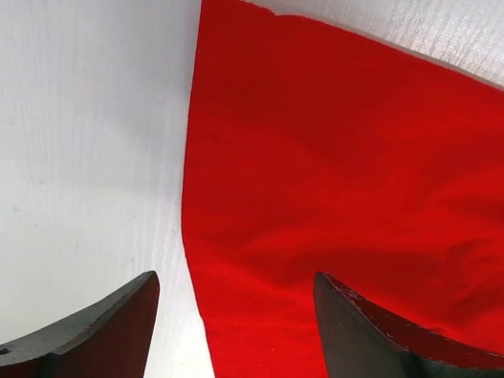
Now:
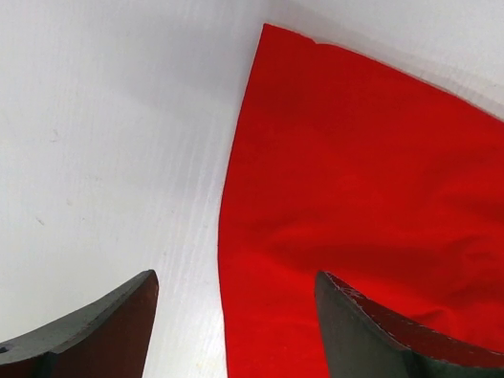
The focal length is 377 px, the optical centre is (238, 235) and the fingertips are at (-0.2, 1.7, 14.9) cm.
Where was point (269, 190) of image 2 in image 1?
[238, 194]
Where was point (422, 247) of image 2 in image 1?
[418, 253]
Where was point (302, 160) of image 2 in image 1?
[273, 159]
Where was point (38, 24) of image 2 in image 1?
out of view
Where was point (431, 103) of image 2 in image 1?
[429, 86]
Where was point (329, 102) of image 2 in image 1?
[299, 90]
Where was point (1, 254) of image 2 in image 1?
out of view
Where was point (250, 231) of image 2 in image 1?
[220, 237]
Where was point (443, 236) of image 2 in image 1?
[443, 242]
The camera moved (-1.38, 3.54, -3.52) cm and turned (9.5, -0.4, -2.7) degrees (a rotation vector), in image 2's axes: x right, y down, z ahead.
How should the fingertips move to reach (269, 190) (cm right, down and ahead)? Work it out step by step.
Same point in image 1: (238, 194)
Lens distortion: small
Corrected for the turn = (238, 194) rotated by (-9.5, 0.4, 2.7) degrees = (241, 257)
Disparity in y = 257 − 190 = 67 px
Pixels from centre = 257 − 235 = 22 px
Depth = (focal length × move down − pixels from centre × move ahead) / disparity = (377 × 3.54 − 22 × (-3.52)) / 67 = (1334.58 − (-77.44)) / 67 = 1412.02 / 67 = 21.1 cm
Right of the camera = (x − centre x) × depth / focal length = (269 − 238) × 21.1 / 377 = 1.7 cm
Down from the camera = (y − centre y) × depth / focal length = (190 − 235) × 21.1 / 377 = -2.5 cm
Offset = (right, down, depth) − fingertips = (1.7, -2.5, 21.1) − (-0.2, 1.7, 14.9) = (1.9, -4.2, 6.2) cm
Would the fingertips close on that exact spot? no
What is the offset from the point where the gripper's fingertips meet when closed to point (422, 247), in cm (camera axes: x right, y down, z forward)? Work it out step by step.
Same point in image 1: (418, 253)
Lens distortion: small
Corrected for the turn = (418, 253) rotated by (-9.5, 0.4, 2.7) degrees = (423, 326)
Disparity in y = 326 − 247 = 79 px
Pixels from centre = 326 − 235 = 91 px
Depth = (focal length × move down − pixels from centre × move ahead) / disparity = (377 × 3.54 − 91 × (-3.52)) / 79 = (1334.58 − (-320.32)) / 79 = 1654.9 / 79 = 20.9 cm
Right of the camera = (x − centre x) × depth / focal length = (422 − 238) × 20.9 / 377 = 10.2 cm
Down from the camera = (y − centre y) × depth / focal length = (247 − 235) × 20.9 / 377 = 0.7 cm
Offset = (right, down, depth) − fingertips = (10.2, 0.7, 20.9) − (-0.2, 1.7, 14.9) = (10.4, -1.0, 6.0) cm
Would the fingertips close on that exact spot? no
